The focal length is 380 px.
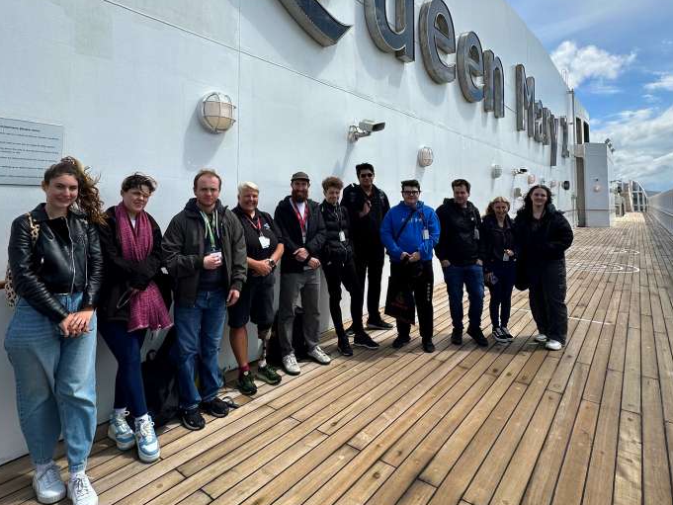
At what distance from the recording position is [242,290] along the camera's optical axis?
9.57 feet

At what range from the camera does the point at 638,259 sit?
9680 millimetres

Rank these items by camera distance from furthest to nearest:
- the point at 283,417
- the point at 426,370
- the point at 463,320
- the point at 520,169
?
the point at 520,169 → the point at 463,320 → the point at 426,370 → the point at 283,417

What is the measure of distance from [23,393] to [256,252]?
1613mm

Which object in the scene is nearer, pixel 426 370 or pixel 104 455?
pixel 104 455

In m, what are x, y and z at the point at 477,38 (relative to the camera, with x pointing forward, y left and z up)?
(8.04, -2.93, 4.46)

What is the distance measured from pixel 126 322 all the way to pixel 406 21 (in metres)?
5.41

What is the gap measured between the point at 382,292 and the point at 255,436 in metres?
3.28

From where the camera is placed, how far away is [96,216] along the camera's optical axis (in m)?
2.08

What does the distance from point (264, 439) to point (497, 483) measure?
133 cm

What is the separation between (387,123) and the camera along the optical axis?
5.38m

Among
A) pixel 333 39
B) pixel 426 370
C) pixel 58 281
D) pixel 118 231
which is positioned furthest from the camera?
pixel 333 39

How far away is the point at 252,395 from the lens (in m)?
2.91

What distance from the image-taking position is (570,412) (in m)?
2.68

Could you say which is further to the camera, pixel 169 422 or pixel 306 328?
pixel 306 328

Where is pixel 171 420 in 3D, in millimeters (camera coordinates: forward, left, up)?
(2579, 1128, -1148)

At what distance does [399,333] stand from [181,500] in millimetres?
2558

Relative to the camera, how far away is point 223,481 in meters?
1.99

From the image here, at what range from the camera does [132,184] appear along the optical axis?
2.20m

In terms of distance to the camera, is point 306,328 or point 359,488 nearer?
point 359,488

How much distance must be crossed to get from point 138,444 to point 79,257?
1.14 metres

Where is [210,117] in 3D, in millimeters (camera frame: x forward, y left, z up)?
(3007, 1003, 1070)

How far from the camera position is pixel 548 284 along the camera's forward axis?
379cm
